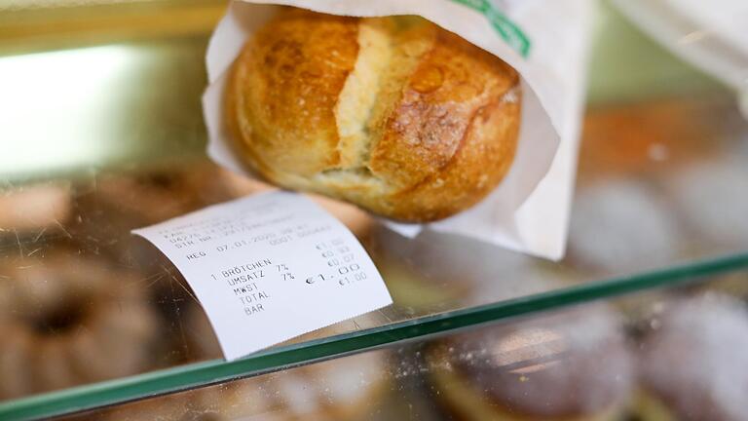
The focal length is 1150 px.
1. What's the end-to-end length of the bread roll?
around 0.10 m
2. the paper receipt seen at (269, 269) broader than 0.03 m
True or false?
true
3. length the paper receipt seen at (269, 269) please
Approximately 0.08 m.
